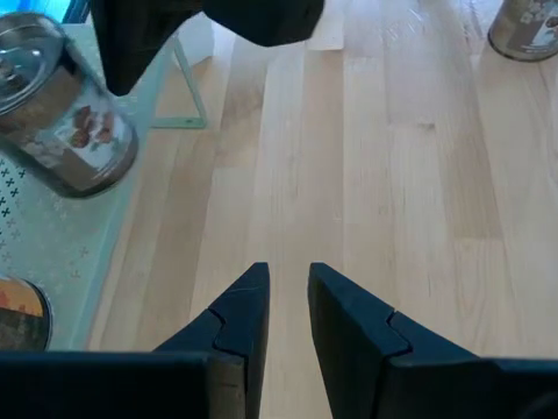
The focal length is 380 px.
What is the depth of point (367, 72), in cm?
44.4
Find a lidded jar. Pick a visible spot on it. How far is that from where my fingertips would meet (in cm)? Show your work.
Where the fingertips would meet: pixel (287, 279), depth ≈ 11.0 cm
Lidded jar: pixel (41, 105), depth ≈ 19.9 cm
Forward = object depth - fingertip depth = 19.9 - 11.0 = 8.9 cm
Right of the fingertips ≈ -12.2 cm
Down from the fingertips ≈ -7.7 cm
Straight-line distance = √(forward² + right² + down²) = √(8.9² + (-12.2)² + (-7.7)²) = 17.0 cm
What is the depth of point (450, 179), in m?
0.371
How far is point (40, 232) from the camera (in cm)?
25.7
